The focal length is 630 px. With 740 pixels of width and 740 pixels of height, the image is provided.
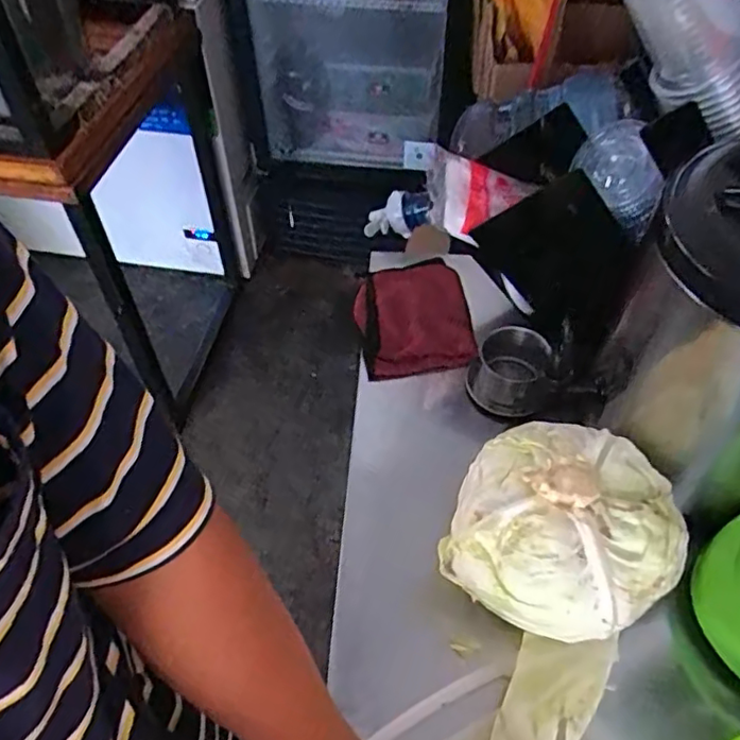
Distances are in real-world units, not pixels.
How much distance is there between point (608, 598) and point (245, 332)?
4.900 ft

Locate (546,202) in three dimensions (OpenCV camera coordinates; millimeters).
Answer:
(170, -161, 612)

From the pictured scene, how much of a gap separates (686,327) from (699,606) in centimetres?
23.0

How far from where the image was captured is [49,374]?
0.286 meters

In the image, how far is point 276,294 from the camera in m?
1.845

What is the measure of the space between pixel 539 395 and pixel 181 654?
41.3cm

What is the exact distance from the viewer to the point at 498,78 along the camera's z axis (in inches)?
43.47

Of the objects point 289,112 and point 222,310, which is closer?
point 289,112

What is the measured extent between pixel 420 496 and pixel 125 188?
1.473 m

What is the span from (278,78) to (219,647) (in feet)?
5.028

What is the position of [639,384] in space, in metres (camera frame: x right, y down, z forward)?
(0.243, 0.013, 0.565)

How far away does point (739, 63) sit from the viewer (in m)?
0.488

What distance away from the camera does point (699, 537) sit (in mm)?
567

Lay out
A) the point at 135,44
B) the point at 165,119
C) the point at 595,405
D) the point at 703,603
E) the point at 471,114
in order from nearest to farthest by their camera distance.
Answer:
the point at 703,603 < the point at 595,405 < the point at 471,114 < the point at 135,44 < the point at 165,119

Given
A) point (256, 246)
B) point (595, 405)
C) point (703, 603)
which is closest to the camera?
point (703, 603)

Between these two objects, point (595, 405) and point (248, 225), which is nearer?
point (595, 405)

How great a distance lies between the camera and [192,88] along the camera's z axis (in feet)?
4.636

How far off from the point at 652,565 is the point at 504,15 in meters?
1.102

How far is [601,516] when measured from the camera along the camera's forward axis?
473mm

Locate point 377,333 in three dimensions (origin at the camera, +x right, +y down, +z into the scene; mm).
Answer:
(9, -41, 723)

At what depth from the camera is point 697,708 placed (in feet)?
2.226

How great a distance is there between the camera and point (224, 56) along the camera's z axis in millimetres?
1531

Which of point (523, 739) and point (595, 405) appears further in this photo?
point (595, 405)
